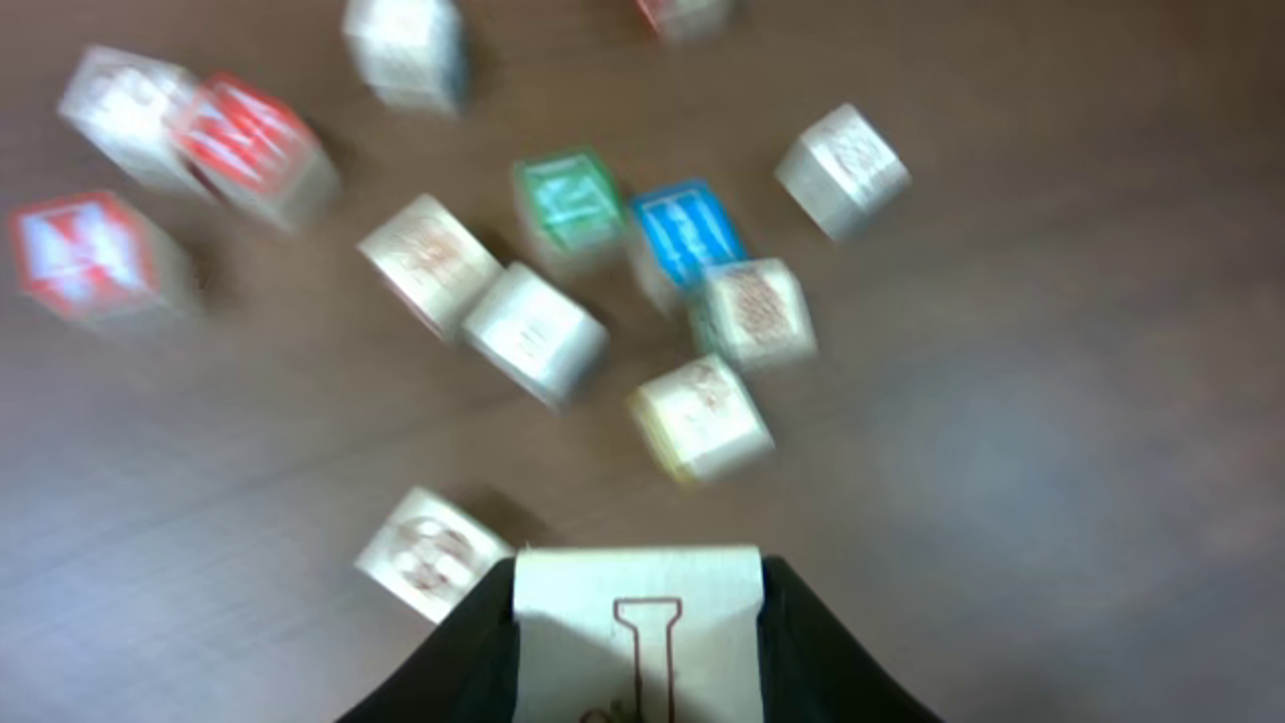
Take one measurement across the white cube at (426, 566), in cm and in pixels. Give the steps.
Physical size ≈ 3.0 cm
Edges: (401, 600), (465, 515)
Apparent size = √((465 − 401)² + (600 − 515)²) = 106 px
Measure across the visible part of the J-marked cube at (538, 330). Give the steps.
Physical size ≈ 3.2 cm
Edges: (507, 371), (564, 297)
Apparent size = √((564 − 507)² + (371 − 297)²) = 93 px
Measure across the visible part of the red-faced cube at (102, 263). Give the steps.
Physical size ≈ 4.5 cm
Edges: (86, 196), (120, 333)
Apparent size = √((120 − 86)² + (333 − 196)²) = 141 px
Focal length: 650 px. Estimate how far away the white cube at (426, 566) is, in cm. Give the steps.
Depth = focal length × physical size / apparent size = 650 × 3.0 / 106 = 18.4 cm
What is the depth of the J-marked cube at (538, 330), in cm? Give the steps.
Depth = focal length × physical size / apparent size = 650 × 3.2 / 93 = 22.4 cm
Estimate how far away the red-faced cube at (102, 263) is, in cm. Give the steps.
Depth = focal length × physical size / apparent size = 650 × 4.5 / 141 = 20.7 cm
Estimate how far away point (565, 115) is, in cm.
27.2
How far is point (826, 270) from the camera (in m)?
0.273
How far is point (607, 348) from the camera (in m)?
0.250
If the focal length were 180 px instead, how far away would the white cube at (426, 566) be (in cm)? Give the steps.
Depth = focal length × physical size / apparent size = 180 × 3.0 / 106 = 5.1 cm
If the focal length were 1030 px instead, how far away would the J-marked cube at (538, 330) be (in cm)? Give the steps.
Depth = focal length × physical size / apparent size = 1030 × 3.2 / 93 = 35.4 cm
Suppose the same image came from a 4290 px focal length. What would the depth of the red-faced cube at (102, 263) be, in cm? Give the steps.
Depth = focal length × physical size / apparent size = 4290 × 4.5 / 141 = 136.9 cm
